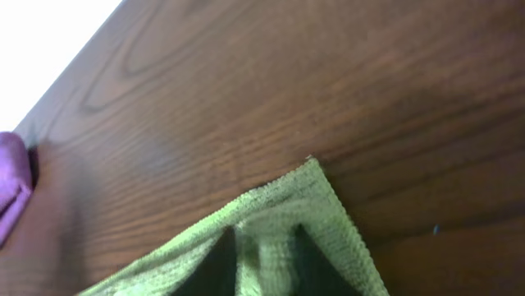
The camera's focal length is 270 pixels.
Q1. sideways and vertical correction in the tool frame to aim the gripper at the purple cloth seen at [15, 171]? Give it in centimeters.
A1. Move the gripper 32.3 cm left and 10.2 cm down.

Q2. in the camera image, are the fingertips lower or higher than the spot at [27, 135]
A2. The fingertips are lower in the camera image.

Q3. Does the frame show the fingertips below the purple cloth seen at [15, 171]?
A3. Yes.

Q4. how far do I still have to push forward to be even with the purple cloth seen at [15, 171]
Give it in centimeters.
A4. I'd say 22.8 cm.

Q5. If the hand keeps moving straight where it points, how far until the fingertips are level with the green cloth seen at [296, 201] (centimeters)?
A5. I'd say 2.8 cm.

